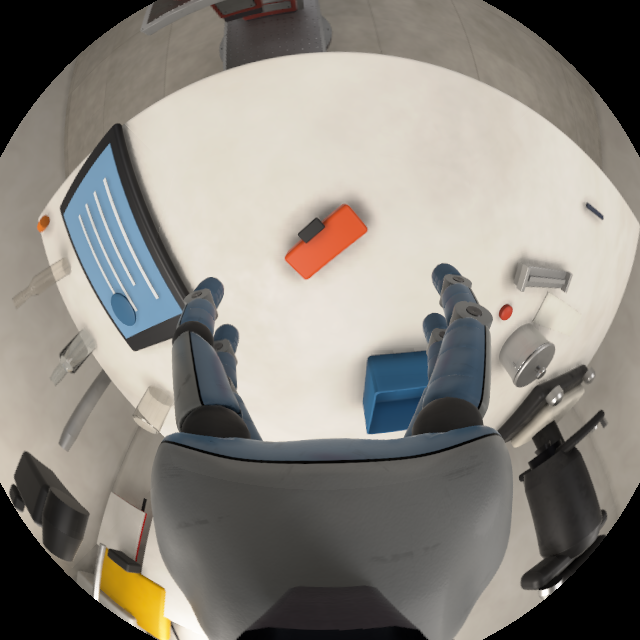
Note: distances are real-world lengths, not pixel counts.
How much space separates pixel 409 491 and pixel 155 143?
0.472 metres

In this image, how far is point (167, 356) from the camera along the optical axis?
0.470 meters

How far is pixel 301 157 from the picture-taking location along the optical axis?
9.60 inches

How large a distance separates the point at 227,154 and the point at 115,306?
1.371ft

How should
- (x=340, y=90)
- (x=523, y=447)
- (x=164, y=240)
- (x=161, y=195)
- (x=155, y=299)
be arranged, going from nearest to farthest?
(x=340, y=90)
(x=161, y=195)
(x=164, y=240)
(x=155, y=299)
(x=523, y=447)

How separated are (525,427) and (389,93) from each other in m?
1.326

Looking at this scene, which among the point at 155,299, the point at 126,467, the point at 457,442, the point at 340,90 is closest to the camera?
the point at 457,442

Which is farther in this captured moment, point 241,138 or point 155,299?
point 155,299

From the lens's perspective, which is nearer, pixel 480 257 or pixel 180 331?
pixel 180 331

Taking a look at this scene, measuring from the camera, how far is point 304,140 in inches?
9.00

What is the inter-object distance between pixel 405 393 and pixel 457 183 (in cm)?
49.3

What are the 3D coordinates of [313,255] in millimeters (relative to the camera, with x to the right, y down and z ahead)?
(-9, -91, 294)

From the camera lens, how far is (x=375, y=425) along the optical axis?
0.476m

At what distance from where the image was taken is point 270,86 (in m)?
0.173

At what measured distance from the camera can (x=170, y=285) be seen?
32.9 cm

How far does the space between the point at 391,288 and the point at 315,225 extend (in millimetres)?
176

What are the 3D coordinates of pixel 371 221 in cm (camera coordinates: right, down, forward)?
(7.7, -14.8, 29.6)

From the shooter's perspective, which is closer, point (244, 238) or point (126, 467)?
point (244, 238)

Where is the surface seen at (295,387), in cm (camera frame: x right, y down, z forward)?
(-6.0, 16.5, 51.0)

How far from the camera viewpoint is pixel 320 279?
0.352 metres

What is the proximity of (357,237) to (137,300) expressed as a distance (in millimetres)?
450

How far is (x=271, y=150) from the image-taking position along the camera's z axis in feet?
0.774

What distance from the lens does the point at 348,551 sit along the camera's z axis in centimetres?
1.6
